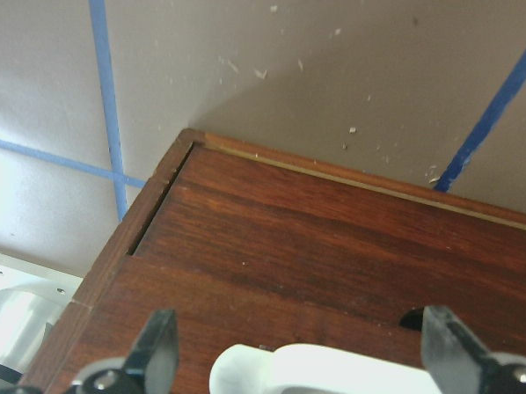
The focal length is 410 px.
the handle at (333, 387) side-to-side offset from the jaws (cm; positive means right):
1.5
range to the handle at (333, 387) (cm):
16.9
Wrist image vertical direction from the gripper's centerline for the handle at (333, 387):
down
